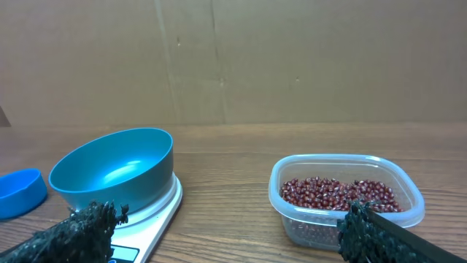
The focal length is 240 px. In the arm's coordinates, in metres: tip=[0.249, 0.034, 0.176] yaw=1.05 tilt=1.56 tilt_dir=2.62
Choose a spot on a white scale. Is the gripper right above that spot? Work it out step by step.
White scale: pixel (136, 236)
Going straight down, the gripper lands: below the image
Gap right in the image ~ -0.141 m
Gap up in the image ~ 0.144 m
Image right, in the arm's axes = (cos(yaw), sin(yaw)) = (cos(1.05), sin(1.05)) = (0.498, 0.867)
Image up, in the arm's axes = (-sin(yaw), cos(yaw)) = (-0.867, 0.498)
Move = gap right * image right + gap up * image up = -0.141 * (0.498, 0.867) + 0.144 * (-0.867, 0.498) = (-0.195, -0.051) m
New position = tip + move = (0.249, 0.034) + (-0.195, -0.051) = (0.054, -0.017) m
Length of the move = sqrt((-0.195)**2 + (-0.051)**2) = 0.202 m
Lined up (within 0.02 m)? 0.202 >= 0.02, so no
